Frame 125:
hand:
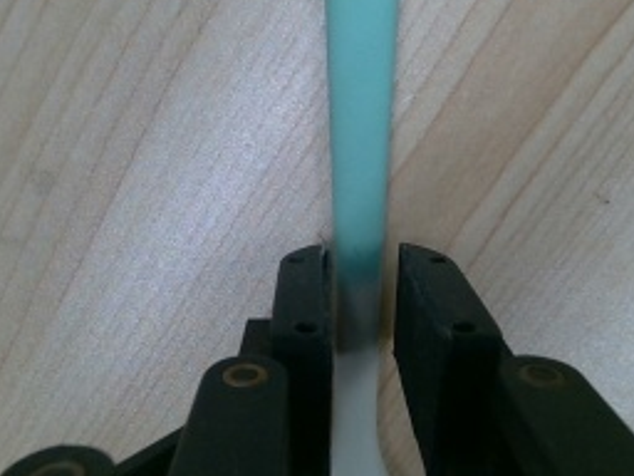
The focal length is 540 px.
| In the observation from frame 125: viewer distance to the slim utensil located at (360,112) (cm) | 11 |
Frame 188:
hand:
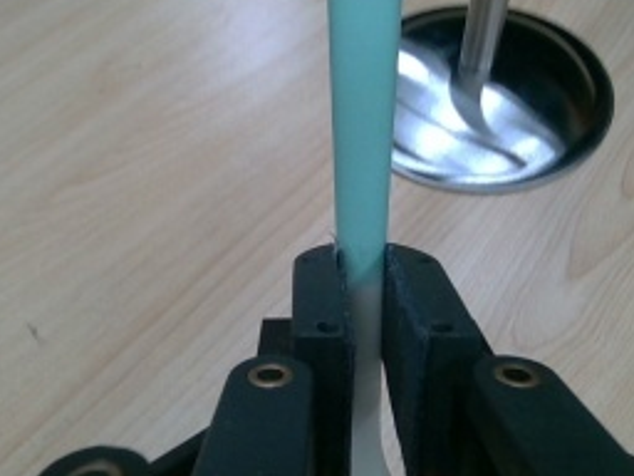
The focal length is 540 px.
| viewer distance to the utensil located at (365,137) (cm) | 9 |
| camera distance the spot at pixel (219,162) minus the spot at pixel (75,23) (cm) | -8 |
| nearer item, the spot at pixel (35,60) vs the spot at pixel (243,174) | spot at pixel (243,174) |
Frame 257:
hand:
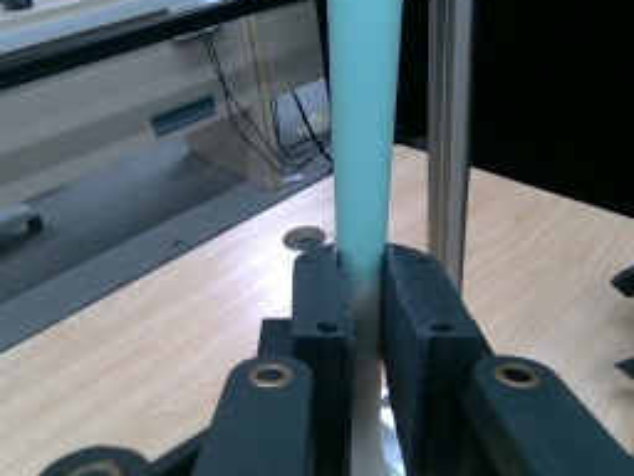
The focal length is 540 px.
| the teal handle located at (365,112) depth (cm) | 9 |
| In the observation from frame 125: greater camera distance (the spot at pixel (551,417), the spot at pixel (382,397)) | spot at pixel (382,397) |
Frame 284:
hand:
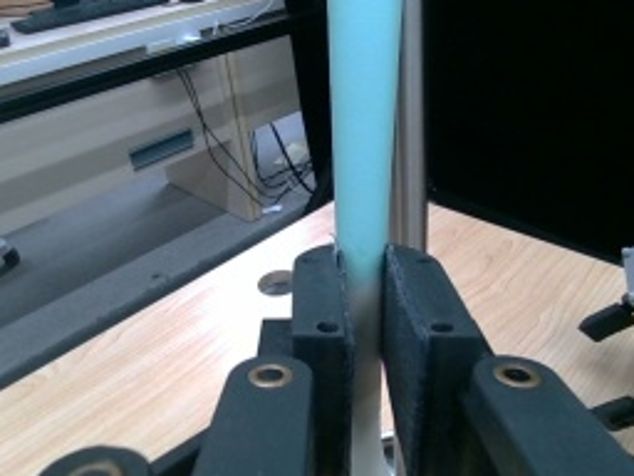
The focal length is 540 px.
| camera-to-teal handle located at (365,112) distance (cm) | 9 |
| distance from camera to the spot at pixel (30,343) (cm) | 150 |
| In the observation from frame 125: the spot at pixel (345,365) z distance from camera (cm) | 10 |
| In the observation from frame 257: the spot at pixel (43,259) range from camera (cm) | 176 |
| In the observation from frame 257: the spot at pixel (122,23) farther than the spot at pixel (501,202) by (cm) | 67 |
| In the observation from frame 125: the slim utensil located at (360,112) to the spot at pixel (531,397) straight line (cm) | 6 |
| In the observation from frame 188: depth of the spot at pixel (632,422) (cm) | 20 |
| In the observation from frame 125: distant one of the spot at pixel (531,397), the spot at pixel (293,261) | spot at pixel (293,261) |
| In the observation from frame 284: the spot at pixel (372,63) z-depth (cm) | 8 |
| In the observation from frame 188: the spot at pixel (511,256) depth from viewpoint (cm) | 25 |
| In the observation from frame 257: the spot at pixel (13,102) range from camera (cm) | 132 |
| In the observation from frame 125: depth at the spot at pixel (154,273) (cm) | 12 |
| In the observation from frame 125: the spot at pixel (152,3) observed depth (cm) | 11 |
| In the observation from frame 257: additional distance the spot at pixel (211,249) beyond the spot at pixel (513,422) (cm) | 56 |
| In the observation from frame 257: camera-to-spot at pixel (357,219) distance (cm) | 10 |
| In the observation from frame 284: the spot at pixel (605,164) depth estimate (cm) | 99 |
